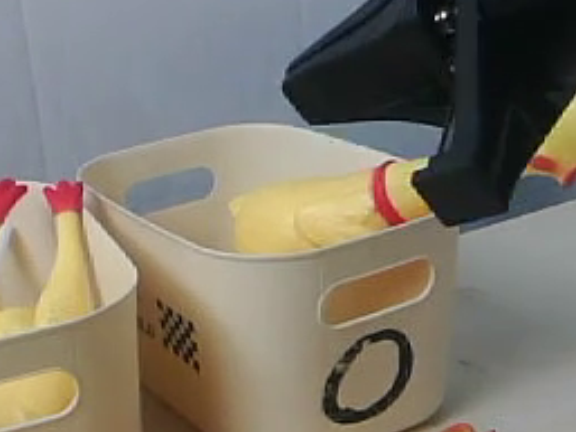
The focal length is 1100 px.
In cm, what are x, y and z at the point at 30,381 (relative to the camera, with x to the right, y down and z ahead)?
(-12.8, 8.3, 53.5)

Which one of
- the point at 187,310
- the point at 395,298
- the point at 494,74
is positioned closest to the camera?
the point at 494,74

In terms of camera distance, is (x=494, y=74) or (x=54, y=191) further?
(x=54, y=191)

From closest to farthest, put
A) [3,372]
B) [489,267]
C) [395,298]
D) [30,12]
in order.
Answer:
[3,372] < [395,298] < [30,12] < [489,267]

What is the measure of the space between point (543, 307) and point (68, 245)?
0.375 metres

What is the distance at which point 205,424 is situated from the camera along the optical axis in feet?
2.129

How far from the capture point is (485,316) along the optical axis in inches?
32.89

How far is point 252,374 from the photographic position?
612 mm

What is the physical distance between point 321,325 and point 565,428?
7.03 inches

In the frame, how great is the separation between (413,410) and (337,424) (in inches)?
2.40

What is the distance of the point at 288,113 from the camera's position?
101.2 cm

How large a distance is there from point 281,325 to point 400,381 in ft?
0.341

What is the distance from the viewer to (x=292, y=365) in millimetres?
612

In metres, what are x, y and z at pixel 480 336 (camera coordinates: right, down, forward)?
(0.134, 0.086, 0.805)

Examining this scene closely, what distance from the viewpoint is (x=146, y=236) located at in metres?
0.626

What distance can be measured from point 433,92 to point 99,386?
9.47 inches

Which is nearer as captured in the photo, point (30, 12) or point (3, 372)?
point (3, 372)

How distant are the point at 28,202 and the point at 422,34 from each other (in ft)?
1.276

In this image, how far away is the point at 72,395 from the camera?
0.538m

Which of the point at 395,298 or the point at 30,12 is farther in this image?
the point at 30,12

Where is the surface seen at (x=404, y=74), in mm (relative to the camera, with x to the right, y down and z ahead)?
(39, -48, 394)

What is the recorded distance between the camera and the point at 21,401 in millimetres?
534

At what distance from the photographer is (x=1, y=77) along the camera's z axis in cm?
84.9
